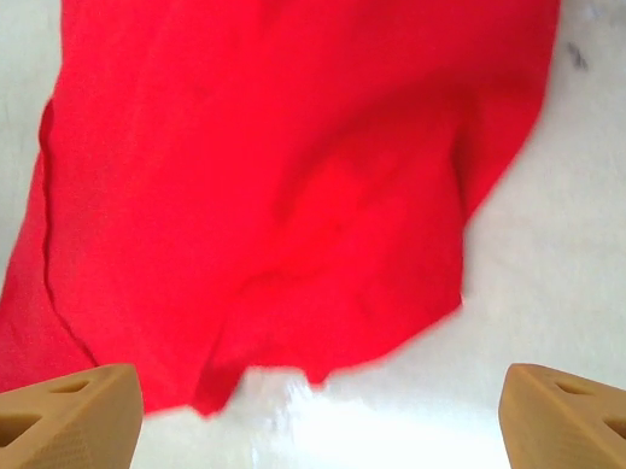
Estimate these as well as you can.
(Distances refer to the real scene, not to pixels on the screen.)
(1) Tell me the distance between the spot at pixel [126, 397] and the spot at pixel [0, 332].
Solution: 32.2cm
(2) Estimate the depth separation of the spot at pixel [325, 418] relative to the spot at pixel [327, 277].
Solution: 3.5cm
(3) Please tell me the depth of the spot at pixel [0, 332] as seen from the camera.
Solution: 34.6cm
(4) Does the gap between the lens and the spot at pixel [356, 210] exceed 34cm?
Solution: nope
(5) What distance separates the spot at pixel [575, 321] from the spot at pixel [327, 277]?
Solution: 9.7cm
